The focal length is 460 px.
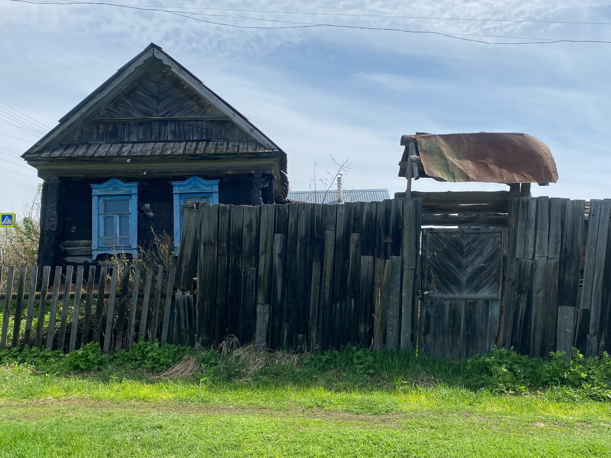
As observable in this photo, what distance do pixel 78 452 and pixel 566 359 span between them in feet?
17.7

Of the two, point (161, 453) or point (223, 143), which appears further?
point (223, 143)

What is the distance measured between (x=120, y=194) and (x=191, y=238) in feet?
20.0

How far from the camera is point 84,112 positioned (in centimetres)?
1127

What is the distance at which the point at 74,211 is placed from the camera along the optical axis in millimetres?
11625

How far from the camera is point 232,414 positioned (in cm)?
435

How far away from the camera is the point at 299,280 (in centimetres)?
612

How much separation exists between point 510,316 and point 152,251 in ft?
26.6

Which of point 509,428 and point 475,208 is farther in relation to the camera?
point 475,208

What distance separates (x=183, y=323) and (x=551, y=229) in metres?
4.93

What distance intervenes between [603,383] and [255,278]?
4.25 m

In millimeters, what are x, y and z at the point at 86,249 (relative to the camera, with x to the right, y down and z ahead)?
(-5459, 520, 11477)

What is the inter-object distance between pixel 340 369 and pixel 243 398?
4.52ft

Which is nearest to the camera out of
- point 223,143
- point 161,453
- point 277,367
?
point 161,453

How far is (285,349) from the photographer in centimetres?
601

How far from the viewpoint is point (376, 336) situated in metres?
5.95

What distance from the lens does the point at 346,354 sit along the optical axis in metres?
5.84

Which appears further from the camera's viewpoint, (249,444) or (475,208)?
(475,208)

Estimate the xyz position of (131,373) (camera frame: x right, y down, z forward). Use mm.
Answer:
(-2087, 1743, 5539)

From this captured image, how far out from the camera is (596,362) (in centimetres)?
553

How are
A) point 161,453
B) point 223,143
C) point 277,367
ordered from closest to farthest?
point 161,453
point 277,367
point 223,143

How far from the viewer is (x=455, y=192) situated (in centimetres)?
609

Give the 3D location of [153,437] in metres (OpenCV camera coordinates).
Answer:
(-1.23, 1.68, 3.71)
